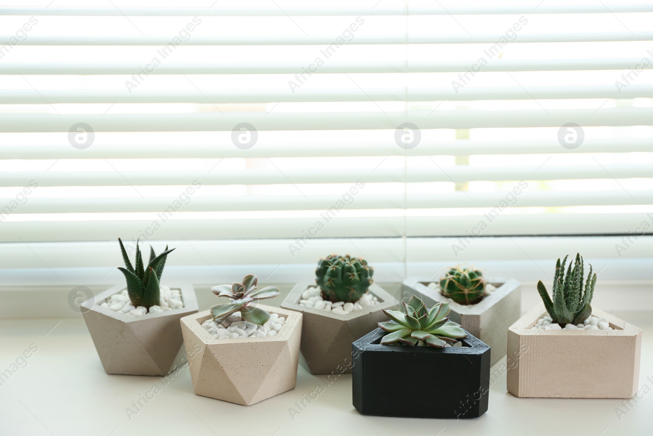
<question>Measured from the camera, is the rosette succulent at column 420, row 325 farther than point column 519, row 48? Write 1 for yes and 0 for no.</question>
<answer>0</answer>
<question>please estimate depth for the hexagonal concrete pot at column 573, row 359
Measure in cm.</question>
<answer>Roughly 71.6cm.</answer>
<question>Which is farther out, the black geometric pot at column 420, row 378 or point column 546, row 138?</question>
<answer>Point column 546, row 138.</answer>
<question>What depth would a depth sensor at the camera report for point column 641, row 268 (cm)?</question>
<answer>Roughly 92.3cm.</answer>
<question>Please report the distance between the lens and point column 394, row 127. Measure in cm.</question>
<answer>Roughly 87.7cm.</answer>
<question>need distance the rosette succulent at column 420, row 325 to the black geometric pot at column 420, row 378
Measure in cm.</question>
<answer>Roughly 5.0cm.</answer>
